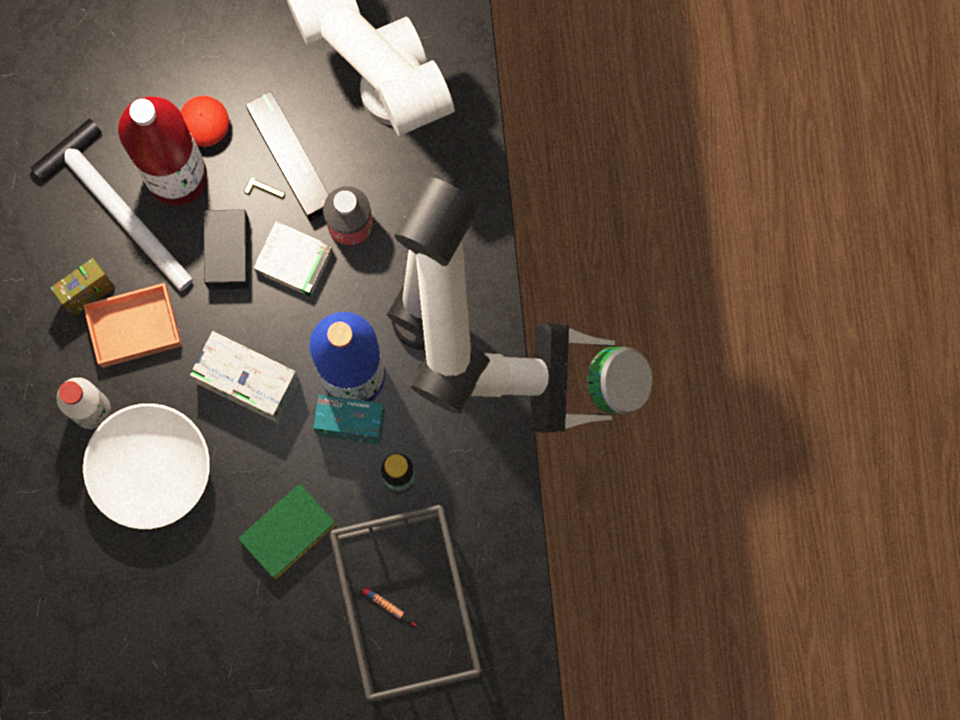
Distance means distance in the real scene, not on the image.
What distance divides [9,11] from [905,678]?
1.900m

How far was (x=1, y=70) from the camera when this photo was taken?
293.8cm

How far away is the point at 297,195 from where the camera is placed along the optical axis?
286.6 centimetres

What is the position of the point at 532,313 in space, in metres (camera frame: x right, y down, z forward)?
(0.096, -0.085, 3.717)

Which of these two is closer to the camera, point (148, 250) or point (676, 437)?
point (148, 250)

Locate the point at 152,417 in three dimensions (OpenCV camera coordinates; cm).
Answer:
(-45.3, 7.9, 282.1)

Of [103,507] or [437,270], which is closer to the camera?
[437,270]

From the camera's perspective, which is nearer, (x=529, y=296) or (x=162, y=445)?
(x=162, y=445)

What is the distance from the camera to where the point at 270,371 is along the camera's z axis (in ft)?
9.140

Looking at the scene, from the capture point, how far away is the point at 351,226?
9.175 feet

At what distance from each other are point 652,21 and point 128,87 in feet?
4.051

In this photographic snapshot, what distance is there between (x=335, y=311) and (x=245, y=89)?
1.155 ft

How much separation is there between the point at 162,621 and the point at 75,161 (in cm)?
66.0

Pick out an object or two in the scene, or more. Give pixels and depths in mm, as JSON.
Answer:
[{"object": "box", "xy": [349, 419], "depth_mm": 2772}, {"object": "sponge", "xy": [287, 531], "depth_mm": 2790}]

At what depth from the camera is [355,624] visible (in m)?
2.712

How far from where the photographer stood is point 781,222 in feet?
12.301

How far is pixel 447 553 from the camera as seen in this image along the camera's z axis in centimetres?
280.9

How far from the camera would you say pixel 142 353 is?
111.96 inches
